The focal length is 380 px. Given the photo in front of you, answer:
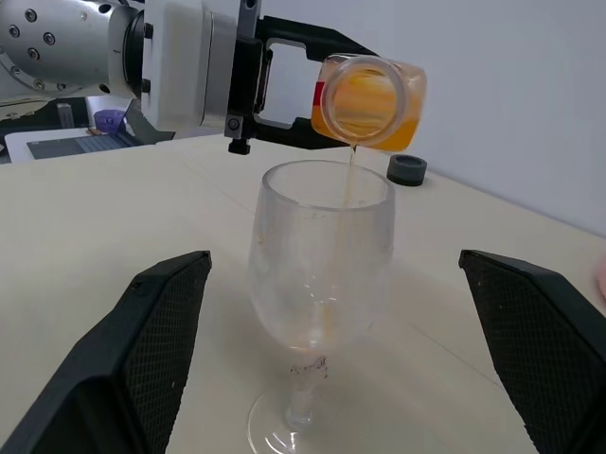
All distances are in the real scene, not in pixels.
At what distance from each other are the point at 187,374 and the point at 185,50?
0.131 m

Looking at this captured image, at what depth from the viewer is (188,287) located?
0.085 metres

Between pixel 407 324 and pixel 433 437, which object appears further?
pixel 407 324

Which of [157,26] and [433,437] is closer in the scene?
[157,26]

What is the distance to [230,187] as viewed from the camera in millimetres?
566

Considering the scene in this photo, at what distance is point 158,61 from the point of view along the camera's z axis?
0.510 ft

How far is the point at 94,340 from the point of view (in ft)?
0.201

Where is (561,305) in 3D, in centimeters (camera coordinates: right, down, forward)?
(4.8, 1.4, 6.7)

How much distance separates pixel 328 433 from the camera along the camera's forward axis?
0.242 m

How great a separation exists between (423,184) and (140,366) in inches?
24.71

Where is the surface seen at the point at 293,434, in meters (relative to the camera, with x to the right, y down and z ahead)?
(-0.003, 0.134, 0.240)

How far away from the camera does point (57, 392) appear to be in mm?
55

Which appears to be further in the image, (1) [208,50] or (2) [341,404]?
(2) [341,404]

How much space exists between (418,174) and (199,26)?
0.524 metres

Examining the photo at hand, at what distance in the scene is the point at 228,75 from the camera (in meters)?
0.167

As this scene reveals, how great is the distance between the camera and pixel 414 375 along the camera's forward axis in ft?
0.944

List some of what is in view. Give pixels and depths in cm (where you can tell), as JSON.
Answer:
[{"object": "small dark round cap", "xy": [405, 169], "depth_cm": 61.7}, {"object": "clear stemmed wine glass", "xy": [319, 273]}]

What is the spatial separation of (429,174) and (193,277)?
2.113ft
